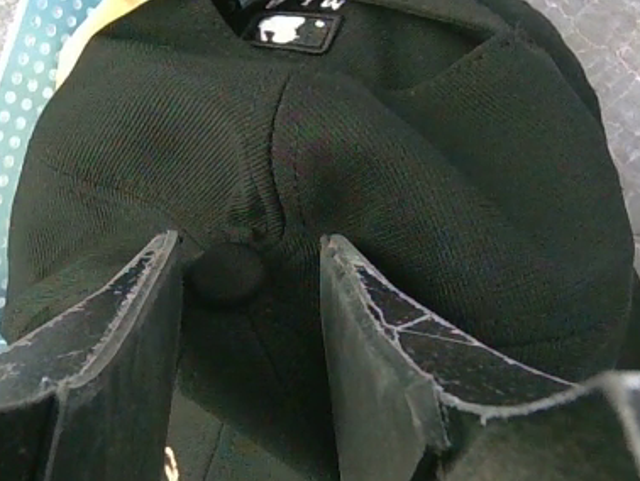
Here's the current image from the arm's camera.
Question: Say which is nearer to the lens: the spot at pixel (x=349, y=431) or the spot at pixel (x=502, y=248).
(a) the spot at pixel (x=502, y=248) (b) the spot at pixel (x=349, y=431)
Answer: (b)

Question: From the camera, how far is the spot at pixel (x=410, y=314)?
(a) 7.6 inches (b) 4.0 inches (c) 2.1 inches (d) 1.1 inches
Answer: (b)

Question: Range to the spot at pixel (x=398, y=398)?
(a) 21.5 inches (b) 5.7 inches (c) 11.1 inches (d) 2.9 inches
Answer: (d)

